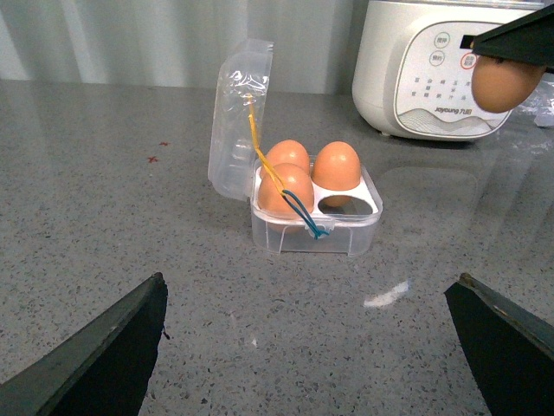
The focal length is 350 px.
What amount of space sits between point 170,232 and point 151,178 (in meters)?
0.10

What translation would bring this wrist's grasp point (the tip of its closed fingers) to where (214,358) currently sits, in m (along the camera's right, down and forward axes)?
(-0.043, 0.058, 0.087)

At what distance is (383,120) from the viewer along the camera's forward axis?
18.36 inches

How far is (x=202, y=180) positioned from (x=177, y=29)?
417 mm

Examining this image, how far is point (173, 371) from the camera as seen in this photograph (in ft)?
0.60

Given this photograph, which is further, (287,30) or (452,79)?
(287,30)

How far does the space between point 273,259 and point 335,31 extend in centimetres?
53.6

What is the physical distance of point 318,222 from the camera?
0.805 ft

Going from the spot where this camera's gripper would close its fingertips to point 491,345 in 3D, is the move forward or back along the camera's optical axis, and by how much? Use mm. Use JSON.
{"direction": "back", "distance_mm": 18}

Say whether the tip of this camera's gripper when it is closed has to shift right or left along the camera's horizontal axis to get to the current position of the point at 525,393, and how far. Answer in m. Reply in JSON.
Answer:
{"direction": "right", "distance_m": 0.046}

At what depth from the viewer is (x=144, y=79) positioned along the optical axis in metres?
0.67

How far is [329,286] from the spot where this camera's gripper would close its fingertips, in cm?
14.3

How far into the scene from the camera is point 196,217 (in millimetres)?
302

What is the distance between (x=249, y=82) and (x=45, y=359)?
0.17m

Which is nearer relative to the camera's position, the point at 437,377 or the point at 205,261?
the point at 437,377

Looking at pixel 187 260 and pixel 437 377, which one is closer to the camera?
pixel 437 377

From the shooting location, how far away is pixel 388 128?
0.47 meters

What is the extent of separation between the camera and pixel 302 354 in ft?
0.64

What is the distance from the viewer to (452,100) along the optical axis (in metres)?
0.42

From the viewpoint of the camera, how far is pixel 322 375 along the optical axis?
183 mm

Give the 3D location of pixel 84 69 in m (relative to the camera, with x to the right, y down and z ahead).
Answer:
(-0.370, -0.277, 0.660)

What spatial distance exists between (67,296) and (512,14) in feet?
1.62

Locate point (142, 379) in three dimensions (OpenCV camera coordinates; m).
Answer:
(-0.034, 0.041, 0.086)

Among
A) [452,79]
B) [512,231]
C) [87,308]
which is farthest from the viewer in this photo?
[452,79]

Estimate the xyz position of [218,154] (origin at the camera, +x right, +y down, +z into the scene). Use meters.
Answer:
(-0.039, -0.040, 0.235)

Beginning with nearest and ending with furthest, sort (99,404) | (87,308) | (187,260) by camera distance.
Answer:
(99,404), (87,308), (187,260)

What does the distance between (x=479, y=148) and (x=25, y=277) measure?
53.0 cm
